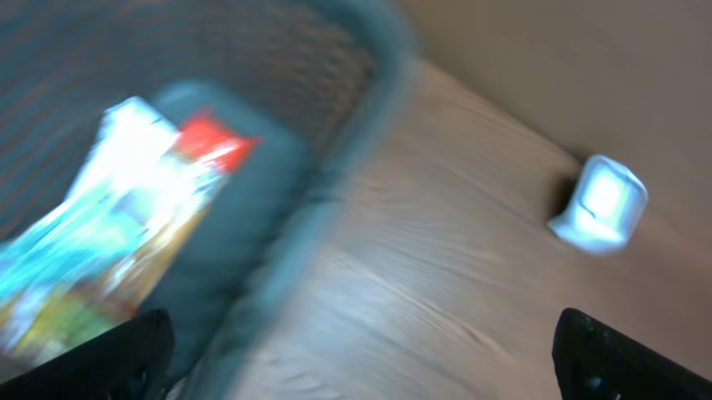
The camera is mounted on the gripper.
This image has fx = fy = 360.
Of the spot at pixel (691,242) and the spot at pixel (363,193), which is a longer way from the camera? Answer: the spot at pixel (691,242)
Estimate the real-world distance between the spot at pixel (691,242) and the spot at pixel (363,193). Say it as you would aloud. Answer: six hundred sixty-two millimetres
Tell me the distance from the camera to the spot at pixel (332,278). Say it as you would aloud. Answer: five hundred eight millimetres
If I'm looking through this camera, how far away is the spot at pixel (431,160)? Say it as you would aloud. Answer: five hundred ninety-six millimetres
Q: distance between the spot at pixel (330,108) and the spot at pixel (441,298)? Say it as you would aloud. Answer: three hundred twenty-two millimetres
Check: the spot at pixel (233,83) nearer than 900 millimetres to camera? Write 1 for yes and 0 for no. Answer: 1
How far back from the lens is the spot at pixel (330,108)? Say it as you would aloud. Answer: four hundred fourteen millimetres
